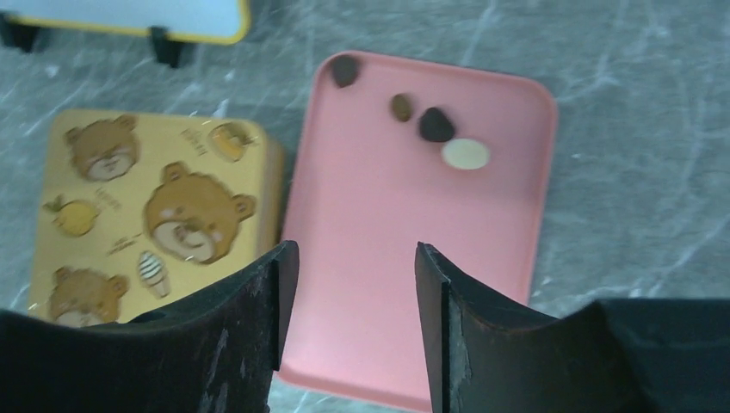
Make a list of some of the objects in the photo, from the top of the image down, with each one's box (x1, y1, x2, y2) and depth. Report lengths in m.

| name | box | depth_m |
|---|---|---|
| black piece | [150, 27, 184, 68] | 0.333 |
| pink tray | [279, 52, 557, 412] | 0.345 |
| black piece | [331, 55, 360, 88] | 0.337 |
| brown oval piece | [391, 94, 412, 122] | 0.331 |
| black piece | [418, 108, 456, 143] | 0.327 |
| yellow bear box | [28, 109, 284, 327] | 0.294 |
| white oval piece | [442, 139, 490, 170] | 0.328 |

